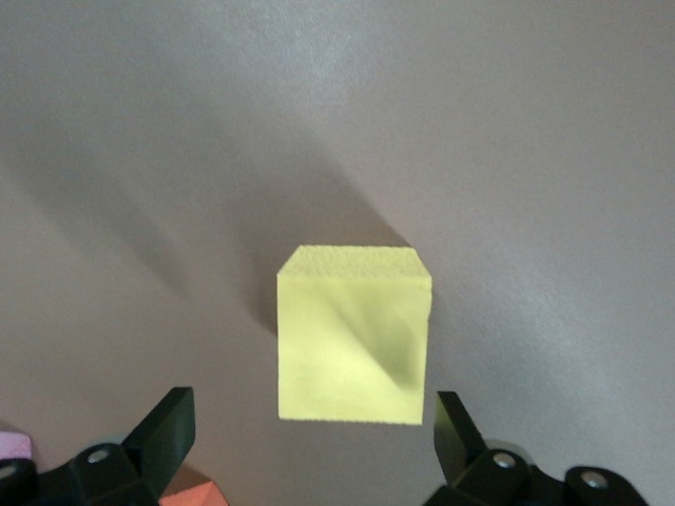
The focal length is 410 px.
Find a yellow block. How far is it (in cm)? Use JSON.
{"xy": [352, 303], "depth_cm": 16.0}
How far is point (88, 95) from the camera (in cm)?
20.4
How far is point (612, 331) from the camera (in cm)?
21.7
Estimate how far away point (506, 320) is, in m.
0.22
